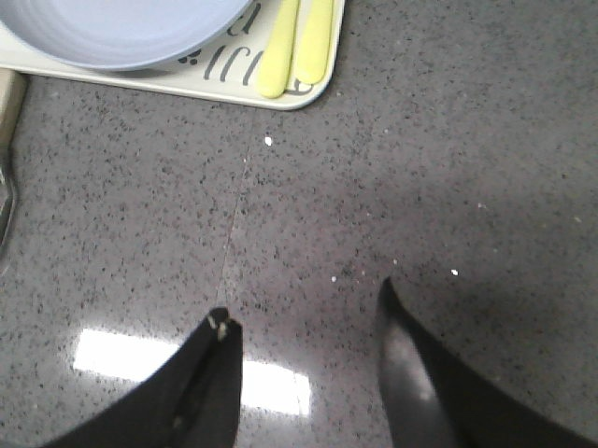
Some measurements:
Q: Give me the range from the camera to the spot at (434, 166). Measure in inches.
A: 12.5 in
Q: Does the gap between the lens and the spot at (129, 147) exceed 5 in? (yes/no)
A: Yes
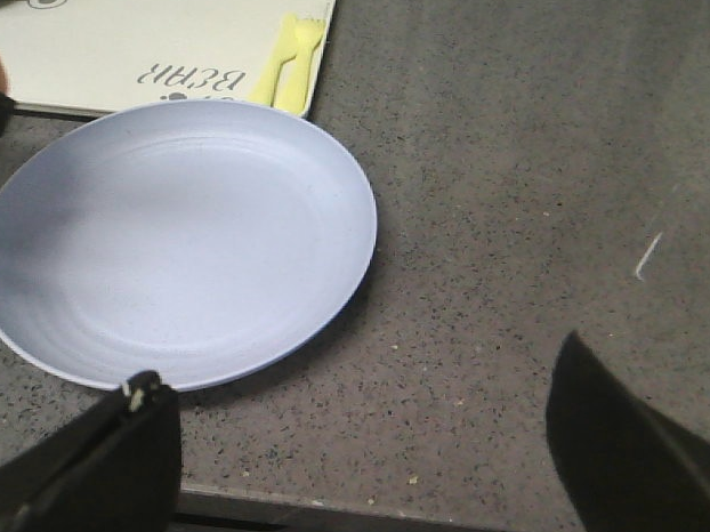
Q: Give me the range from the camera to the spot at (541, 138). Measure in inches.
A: 17.2 in
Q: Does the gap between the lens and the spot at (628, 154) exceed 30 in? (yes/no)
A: No
